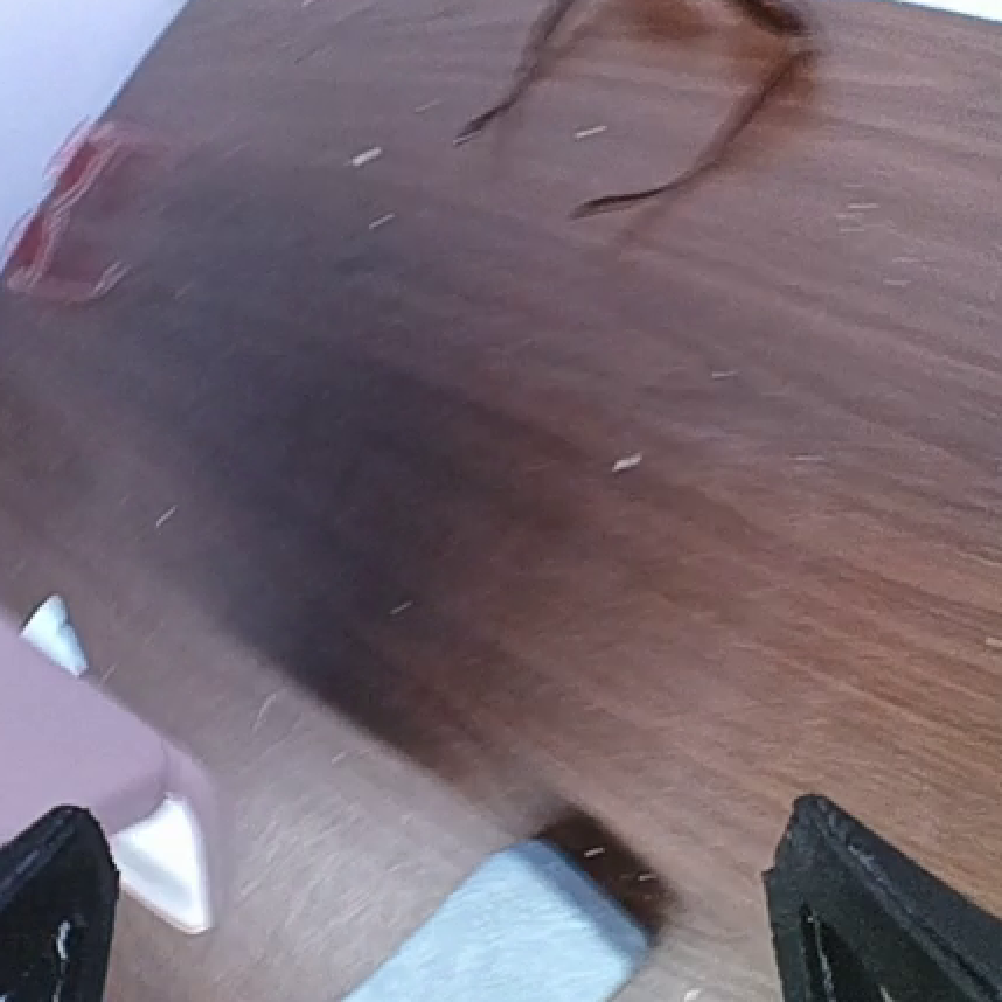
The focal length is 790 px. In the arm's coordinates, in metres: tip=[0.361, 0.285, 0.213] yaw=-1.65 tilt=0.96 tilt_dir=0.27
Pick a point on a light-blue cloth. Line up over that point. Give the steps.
Light-blue cloth: at (526, 930)
Going straight down, the gripper lands at: (688, 810)
Gap right in the image ≈ -0.050 m
Gap up in the image ≈ -0.037 m
Image right, in the arm's axes = (cos(yaw), sin(yaw)) = (cos(-1.65), sin(-1.65)) = (-0.079, -0.997)
Image up, in the arm's axes = (-sin(yaw), cos(yaw)) = (0.997, -0.079)
Move = gap right · image right + gap up · image up = -0.050 · (-0.079, -0.997) + (-0.037) · (0.997, -0.079) = (-0.033, 0.053) m
Target = tip + move = (0.361, 0.285) + (-0.033, 0.053) = (0.328, 0.338) m
Distance to move = √((-0.033)² + 0.053²) = 0.062 m
Lined up already (within 0.02 m)? 0.062 ≥ 0.02, so no
